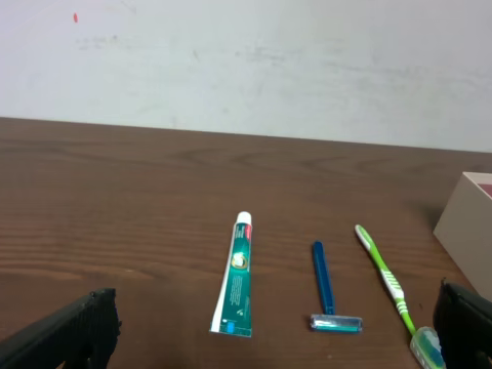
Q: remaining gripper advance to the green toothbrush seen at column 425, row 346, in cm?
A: 10.9 cm or so.
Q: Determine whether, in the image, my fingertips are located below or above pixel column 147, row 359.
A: In the image, the fingertips are above pixel column 147, row 359.
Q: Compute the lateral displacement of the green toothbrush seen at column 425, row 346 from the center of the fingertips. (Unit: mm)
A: About 125 mm right.
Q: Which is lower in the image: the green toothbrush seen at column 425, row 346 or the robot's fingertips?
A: The green toothbrush seen at column 425, row 346 is lower in the image.
